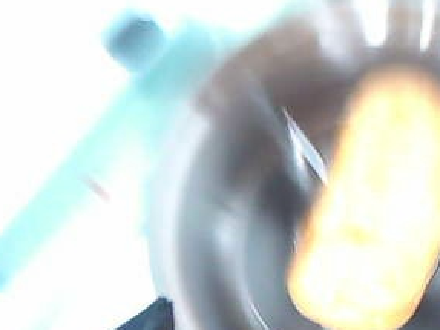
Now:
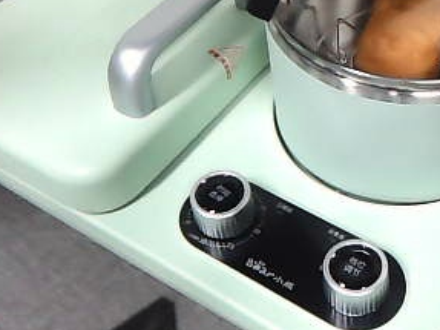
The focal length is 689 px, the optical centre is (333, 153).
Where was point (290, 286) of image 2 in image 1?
out of view
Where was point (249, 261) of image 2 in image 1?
out of view
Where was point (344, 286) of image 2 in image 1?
out of view
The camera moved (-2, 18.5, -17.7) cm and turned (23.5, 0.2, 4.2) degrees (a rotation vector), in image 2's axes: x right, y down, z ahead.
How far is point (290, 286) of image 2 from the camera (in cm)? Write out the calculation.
Same point in image 1: out of view, so can't triangulate
Depth ≈ 35.3 cm
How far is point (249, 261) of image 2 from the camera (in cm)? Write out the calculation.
Same point in image 1: out of view, so can't triangulate
Depth ≈ 36.3 cm
